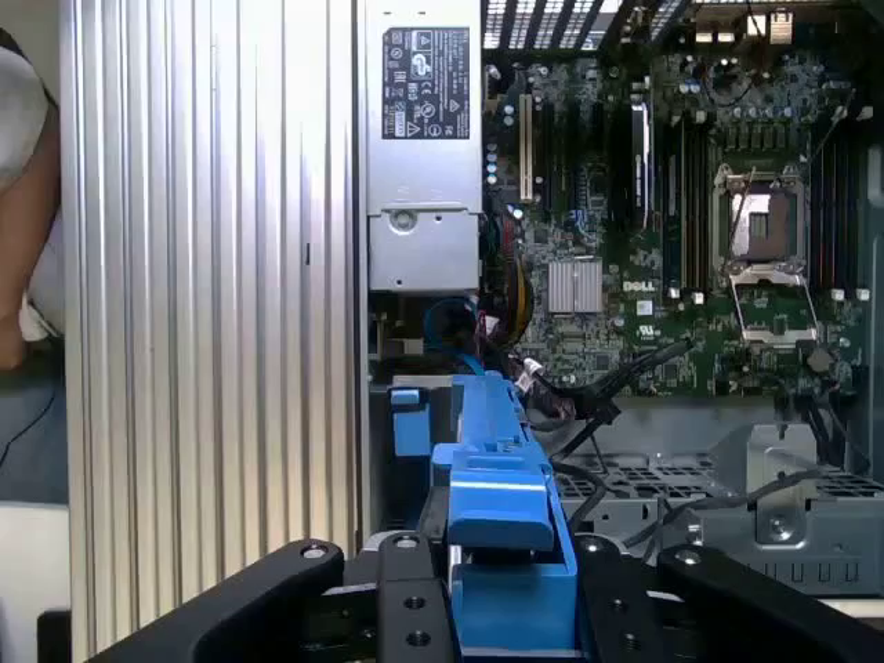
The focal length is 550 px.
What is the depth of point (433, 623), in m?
0.08
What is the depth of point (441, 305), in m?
0.39
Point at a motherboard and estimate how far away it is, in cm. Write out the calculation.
Location: (677, 235)
Endpoints: (669, 56), (682, 394)
Size in the image = sqrt((682 - 669)^2 + (394 - 56)^2) = 338 px
Real size ≈ 27.6 cm
Depth = focal length * real size / size in the image = 550 * 27.6 / 338 = 44.9 cm
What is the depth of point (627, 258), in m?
0.45
